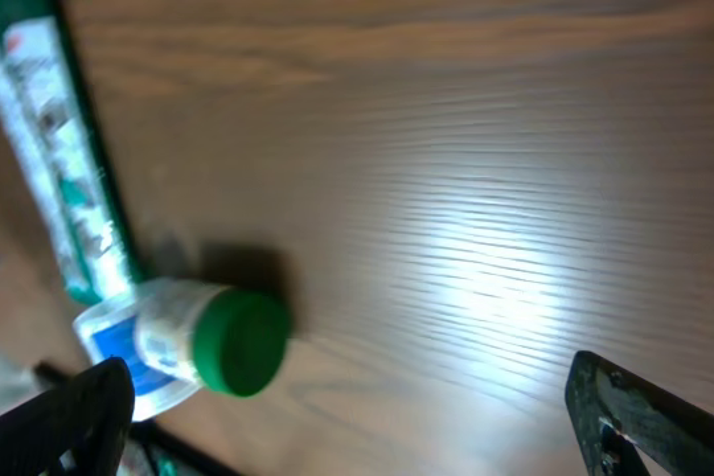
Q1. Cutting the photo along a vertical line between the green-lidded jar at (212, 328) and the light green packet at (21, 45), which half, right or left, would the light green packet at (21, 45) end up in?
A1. left

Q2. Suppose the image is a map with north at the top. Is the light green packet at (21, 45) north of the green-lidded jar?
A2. yes

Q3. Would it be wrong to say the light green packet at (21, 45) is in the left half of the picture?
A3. no

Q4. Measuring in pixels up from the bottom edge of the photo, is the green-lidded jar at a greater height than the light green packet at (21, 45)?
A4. no

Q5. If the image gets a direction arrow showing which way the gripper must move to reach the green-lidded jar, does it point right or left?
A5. left

